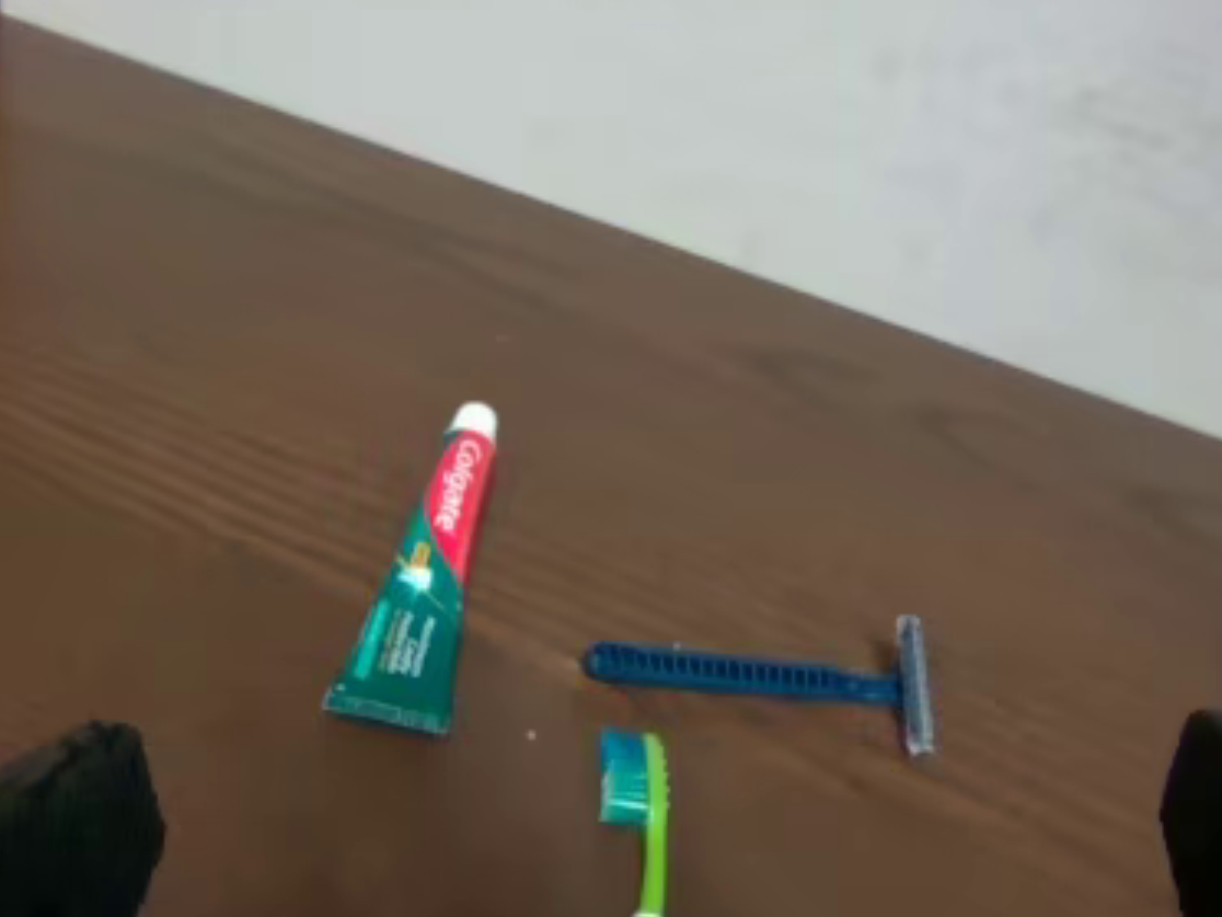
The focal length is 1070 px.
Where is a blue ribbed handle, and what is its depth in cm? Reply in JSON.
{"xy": [622, 665], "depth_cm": 33.1}
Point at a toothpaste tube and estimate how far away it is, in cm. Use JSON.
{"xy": [389, 688], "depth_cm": 29.6}
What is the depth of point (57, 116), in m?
0.57
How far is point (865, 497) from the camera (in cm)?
45.7
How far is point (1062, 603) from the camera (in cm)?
43.1
